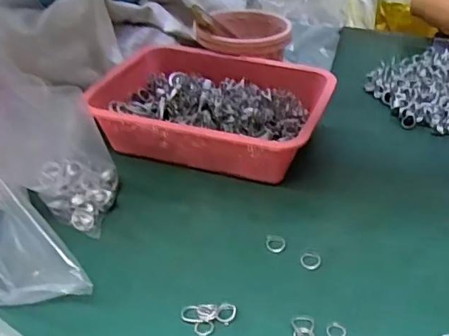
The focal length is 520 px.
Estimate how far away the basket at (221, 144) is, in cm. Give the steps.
Edges: (88, 88), (313, 133)
True size: about 32.5 cm
Size in pixels = sqrt((313 - 88)^2 + (133 - 88)^2) = 229 px
Depth = focal length * true size / size in pixels = 520 * 32.5 / 229 = 73.8 cm
